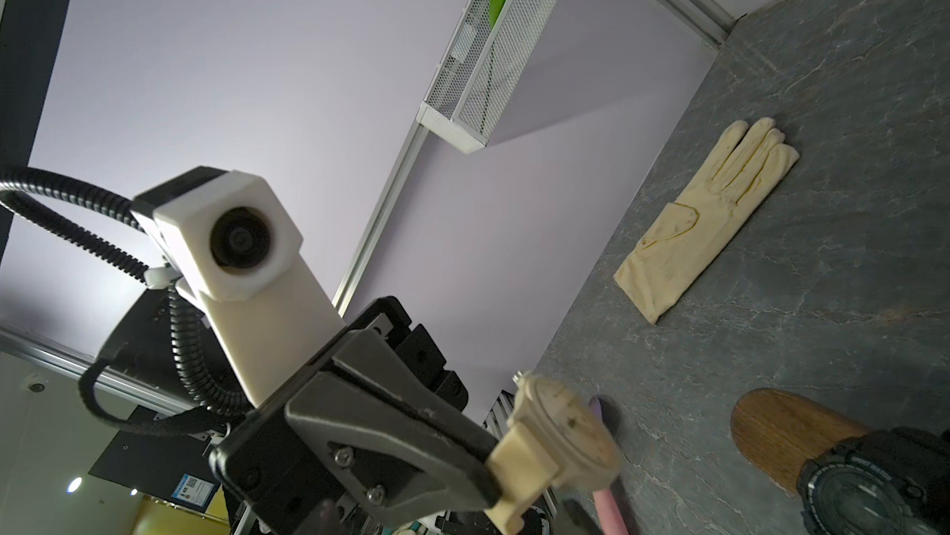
the chunky black watch lateral side = right
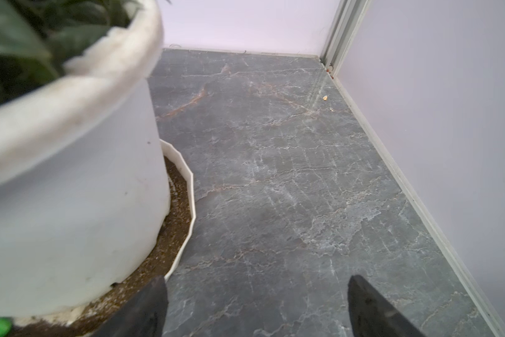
the potted plant lateral side = left
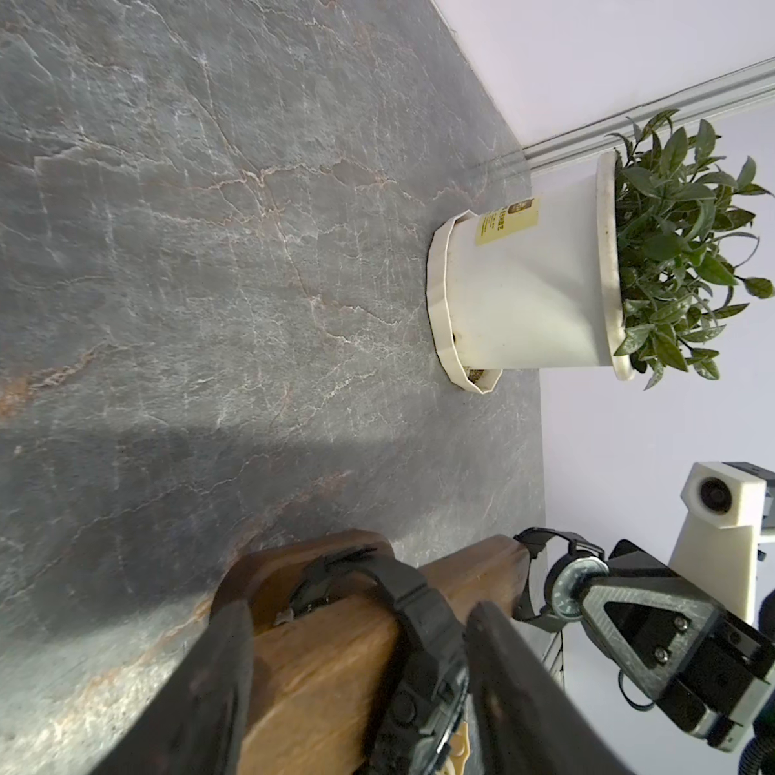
the chunky black watch lateral side = right
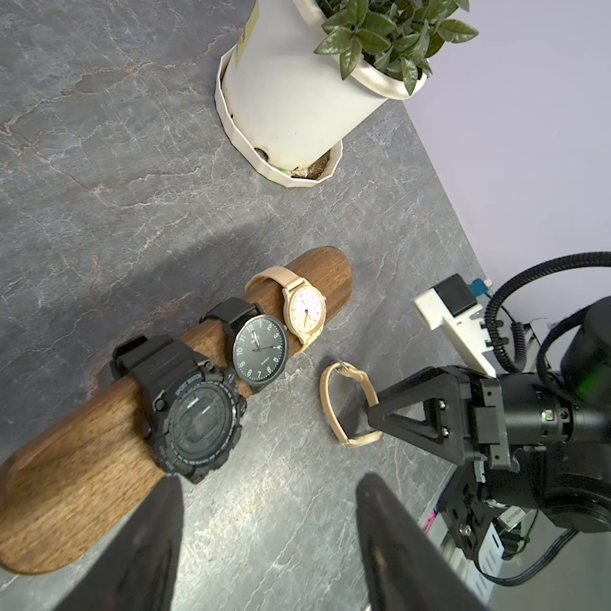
the beige watch at (305, 306) lateral side = right
